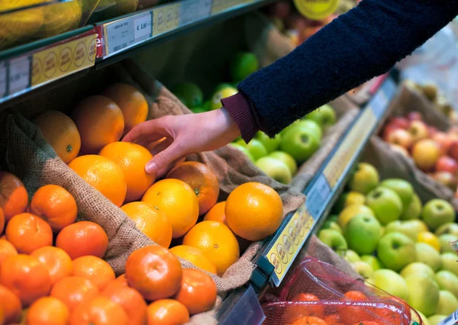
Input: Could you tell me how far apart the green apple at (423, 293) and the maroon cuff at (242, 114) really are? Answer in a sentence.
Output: It's about 513mm.
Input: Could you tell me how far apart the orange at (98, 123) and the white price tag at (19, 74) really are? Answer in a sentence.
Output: It's about 224mm.
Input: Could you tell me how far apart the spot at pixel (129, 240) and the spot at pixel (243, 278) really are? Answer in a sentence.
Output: It's about 151mm.
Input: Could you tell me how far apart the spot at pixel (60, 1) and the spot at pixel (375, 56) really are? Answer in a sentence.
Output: It's about 413mm.
